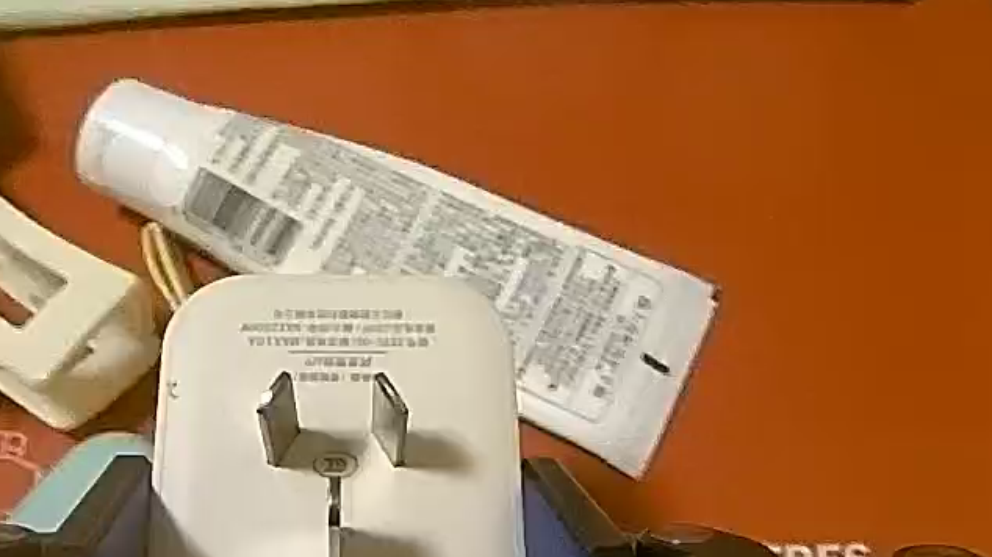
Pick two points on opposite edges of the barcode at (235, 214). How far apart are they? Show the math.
Actual size ≈ 2.4 cm
Opposite edges: (191, 191), (290, 244)
Size in pixels = sqrt((290 - 191)^2 + (244 - 191)^2) = 112 px
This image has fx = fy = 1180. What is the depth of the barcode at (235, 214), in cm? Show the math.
Depth = focal length * actual size / size in pixels = 1180 * 2.4 / 112 = 25.3 cm
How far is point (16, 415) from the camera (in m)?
0.25
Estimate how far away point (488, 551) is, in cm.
12.6
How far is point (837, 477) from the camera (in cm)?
20.8
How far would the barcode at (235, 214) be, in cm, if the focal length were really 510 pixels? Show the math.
Depth = focal length * actual size / size in pixels = 510 * 2.4 / 112 = 10.9 cm
